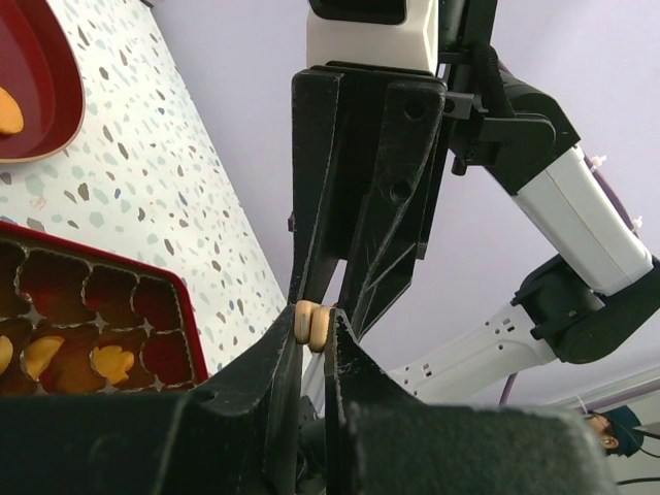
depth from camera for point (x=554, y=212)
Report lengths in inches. Around 12.6 inches.
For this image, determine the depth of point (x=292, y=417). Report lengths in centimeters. Approximately 12.1 centimeters.
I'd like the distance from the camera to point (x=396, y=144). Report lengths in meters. It's about 0.162 meters away.
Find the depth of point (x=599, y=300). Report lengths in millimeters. Roughly 385 millimeters.
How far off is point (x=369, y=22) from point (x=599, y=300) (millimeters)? Somewhere around 357 millimeters.
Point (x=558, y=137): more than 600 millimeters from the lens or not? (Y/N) N
